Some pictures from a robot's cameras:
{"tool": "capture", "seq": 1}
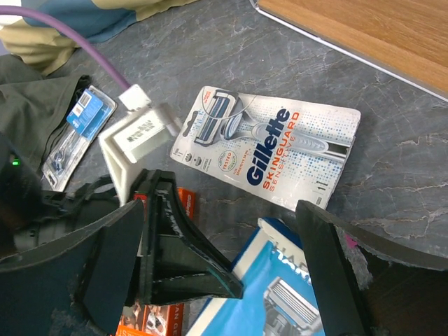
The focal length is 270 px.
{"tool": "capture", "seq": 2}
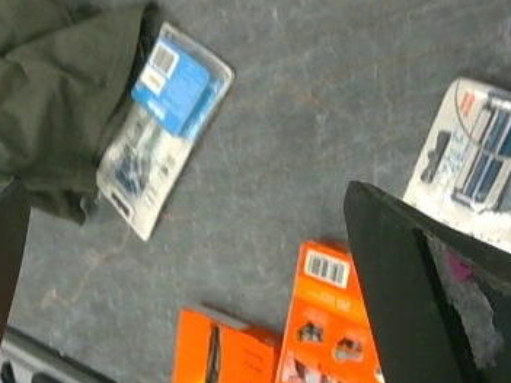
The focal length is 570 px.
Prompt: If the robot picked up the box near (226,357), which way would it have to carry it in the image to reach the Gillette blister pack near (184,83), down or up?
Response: Up.

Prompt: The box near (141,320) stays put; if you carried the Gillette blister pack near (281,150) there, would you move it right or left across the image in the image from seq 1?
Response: Left.

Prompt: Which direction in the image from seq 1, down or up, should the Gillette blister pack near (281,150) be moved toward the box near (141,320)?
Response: Down.

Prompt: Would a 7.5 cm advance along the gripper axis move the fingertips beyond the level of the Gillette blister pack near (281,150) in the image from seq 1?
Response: No.

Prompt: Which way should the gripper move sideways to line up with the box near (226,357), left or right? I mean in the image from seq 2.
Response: Right.

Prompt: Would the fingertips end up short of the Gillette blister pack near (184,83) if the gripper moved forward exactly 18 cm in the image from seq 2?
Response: Yes.

